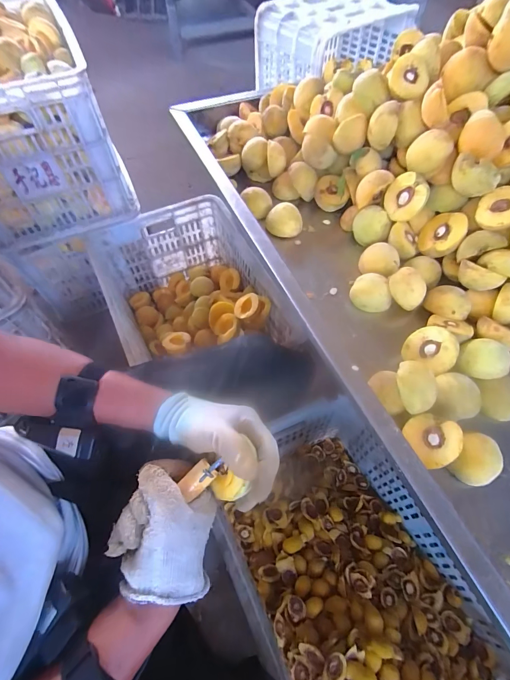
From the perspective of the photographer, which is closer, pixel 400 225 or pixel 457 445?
pixel 457 445

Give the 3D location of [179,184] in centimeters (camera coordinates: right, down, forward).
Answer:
(-33.3, -67.1, 154.3)

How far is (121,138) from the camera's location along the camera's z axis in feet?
6.346

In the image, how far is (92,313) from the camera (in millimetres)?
1079

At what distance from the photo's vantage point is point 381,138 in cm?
57.6

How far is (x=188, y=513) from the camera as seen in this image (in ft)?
0.935

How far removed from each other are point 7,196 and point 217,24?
6.796 feet

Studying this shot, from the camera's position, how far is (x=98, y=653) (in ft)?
0.763

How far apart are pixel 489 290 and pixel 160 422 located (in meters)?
0.527

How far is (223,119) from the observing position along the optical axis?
0.788 meters

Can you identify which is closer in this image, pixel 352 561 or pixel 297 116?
pixel 352 561

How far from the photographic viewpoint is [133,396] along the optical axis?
348 millimetres

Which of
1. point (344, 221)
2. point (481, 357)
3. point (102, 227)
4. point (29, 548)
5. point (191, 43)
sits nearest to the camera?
point (29, 548)

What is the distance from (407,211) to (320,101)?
0.296 m

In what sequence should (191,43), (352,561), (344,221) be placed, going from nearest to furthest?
(352,561)
(344,221)
(191,43)

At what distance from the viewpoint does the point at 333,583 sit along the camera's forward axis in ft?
1.606

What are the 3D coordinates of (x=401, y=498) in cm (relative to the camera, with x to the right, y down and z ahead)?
(28.1, 30.8, 55.0)

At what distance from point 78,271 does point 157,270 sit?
0.677 feet

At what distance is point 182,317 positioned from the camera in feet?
2.934

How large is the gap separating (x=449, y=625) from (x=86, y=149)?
3.787ft

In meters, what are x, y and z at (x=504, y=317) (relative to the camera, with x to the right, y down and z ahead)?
(0.385, -0.029, 0.479)

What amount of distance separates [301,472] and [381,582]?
10.32 inches

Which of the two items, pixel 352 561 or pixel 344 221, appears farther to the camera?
pixel 344 221
